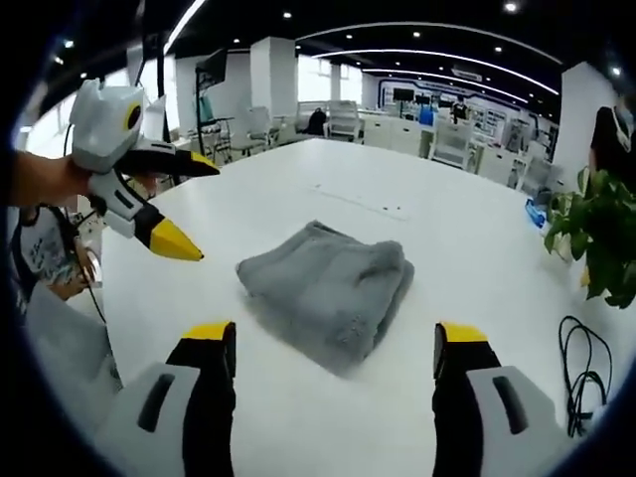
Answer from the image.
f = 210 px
### Taking 0.09 meters as the threshold, is the surface at (370, 315) beyond it from the camera?
(1) No
(2) Yes
(2)

### Taking 2 meters as the threshold, is the surface at (278, 79) beyond it from the camera?
(1) Yes
(2) No
(1)

### Taking 3 meters as the threshold, is the surface at (500, 181) beyond it from the camera?
(1) No
(2) Yes
(1)

### Taking 6 meters as the threshold, is the surface at (228, 88) beyond it from the camera?
(1) Yes
(2) No
(2)

### Taking 4 meters as the threshold, is the surface at (318, 69) beyond it from the camera?
(1) No
(2) Yes
(2)

### Taking 0.04 meters as the threshold, is the surface at (198, 334) beyond it from the camera?
(1) No
(2) Yes
(2)

